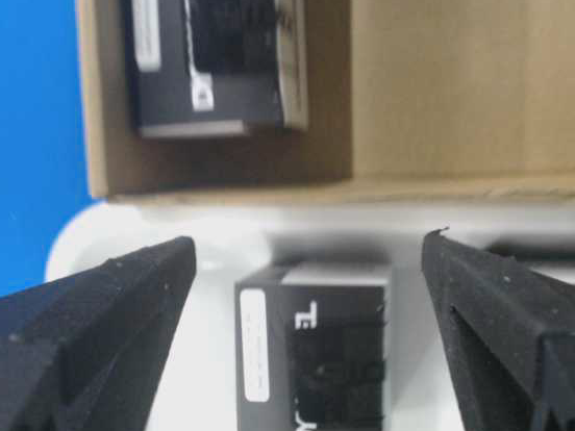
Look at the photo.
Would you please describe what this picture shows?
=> Two black gripper fingers reach over a white surface toward a dark box-shaped item with light markings, while a similar dark item sits in a brown cardboard container above, with blue at the left edge.
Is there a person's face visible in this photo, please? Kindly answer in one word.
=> No
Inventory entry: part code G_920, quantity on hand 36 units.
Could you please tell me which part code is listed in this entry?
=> G_920
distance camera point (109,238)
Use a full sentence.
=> Measured from the camera, point (109,238) is 0.242 m away.
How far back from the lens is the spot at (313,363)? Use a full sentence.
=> The spot at (313,363) is at a depth of 0.204 m.
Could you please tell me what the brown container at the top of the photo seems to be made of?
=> Cardboard
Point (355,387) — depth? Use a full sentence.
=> In camera coordinates, point (355,387) has a depth of 0.202 m.
